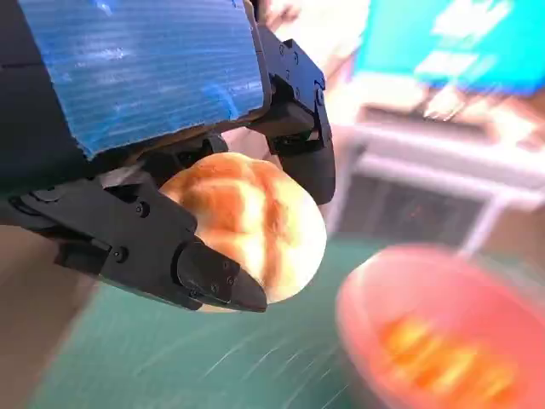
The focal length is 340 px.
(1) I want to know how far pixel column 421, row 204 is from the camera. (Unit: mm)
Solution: 1166 mm
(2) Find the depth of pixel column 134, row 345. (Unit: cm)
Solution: 31.3 cm
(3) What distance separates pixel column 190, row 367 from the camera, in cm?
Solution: 30.3 cm
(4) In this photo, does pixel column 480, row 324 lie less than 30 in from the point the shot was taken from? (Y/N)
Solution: Y
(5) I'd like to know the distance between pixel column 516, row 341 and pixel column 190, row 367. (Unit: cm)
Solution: 29.1 cm
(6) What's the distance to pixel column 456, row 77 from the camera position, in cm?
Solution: 98.7 cm
